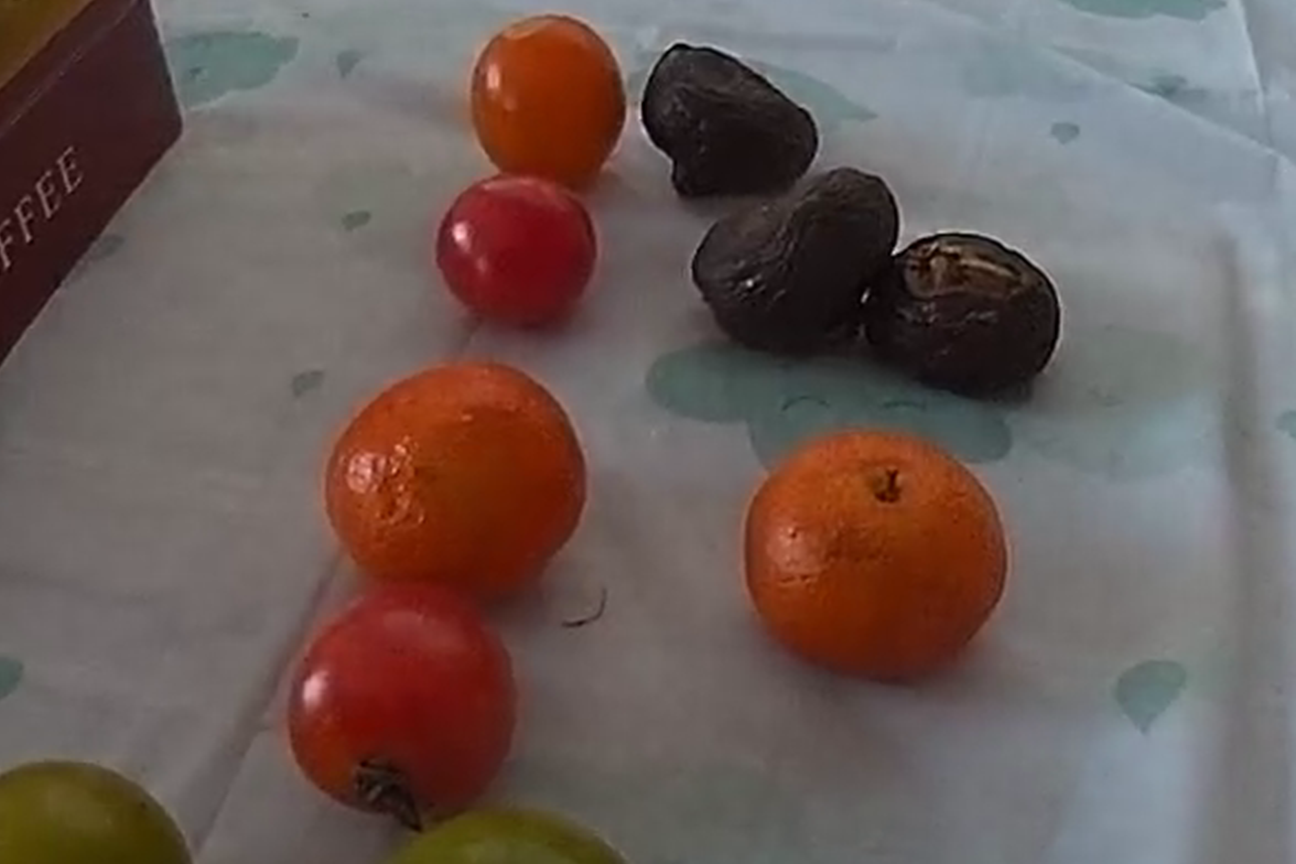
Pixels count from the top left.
After trading the spots of the dark fruit at (787, 274) and the glossy red tomato at (519, 243), which way would the dark fruit at (787, 274) have moved in the picture, right or left?
=> left
Assuming the lens faces south, is the dark fruit at (787, 274) west or east of the glossy red tomato at (519, 243)?
=> west
